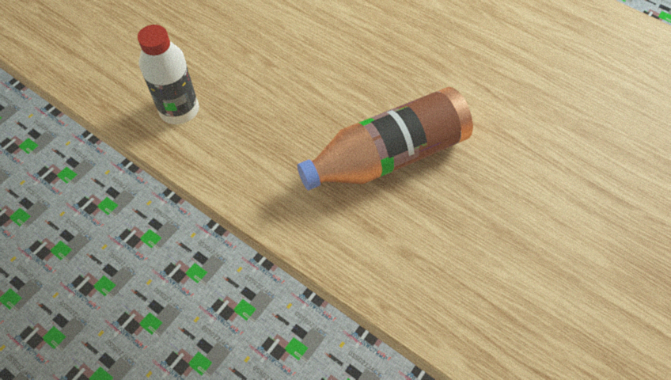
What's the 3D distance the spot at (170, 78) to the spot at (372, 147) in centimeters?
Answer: 22 cm
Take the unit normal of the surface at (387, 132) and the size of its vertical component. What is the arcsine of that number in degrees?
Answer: 79 degrees
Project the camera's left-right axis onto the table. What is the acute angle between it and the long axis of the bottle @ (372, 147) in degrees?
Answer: 26 degrees
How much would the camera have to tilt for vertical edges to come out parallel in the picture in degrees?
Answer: 61 degrees
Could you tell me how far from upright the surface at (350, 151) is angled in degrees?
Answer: 59 degrees
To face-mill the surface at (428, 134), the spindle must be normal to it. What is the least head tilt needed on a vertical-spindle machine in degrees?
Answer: 46 degrees
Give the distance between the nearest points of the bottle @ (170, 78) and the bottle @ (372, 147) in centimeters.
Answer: 15 cm
